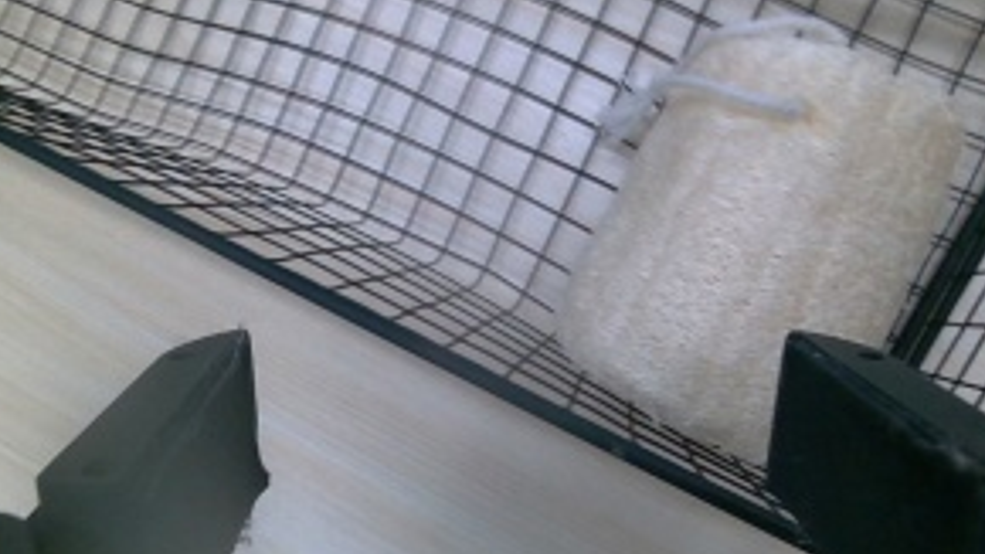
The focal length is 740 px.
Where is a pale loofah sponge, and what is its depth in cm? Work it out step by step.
Position in the image: (765, 232)
Edge pixels: (673, 422), (849, 51)
Size in the image = √((849 − 673)² + (422 − 51)²) = 411 px
True size ≈ 7.6 cm
Depth = focal length × true size / size in the image = 740 × 7.6 / 411 = 13.7 cm
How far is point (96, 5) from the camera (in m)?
0.248
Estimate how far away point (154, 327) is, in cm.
24.5
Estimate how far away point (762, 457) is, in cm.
13.7
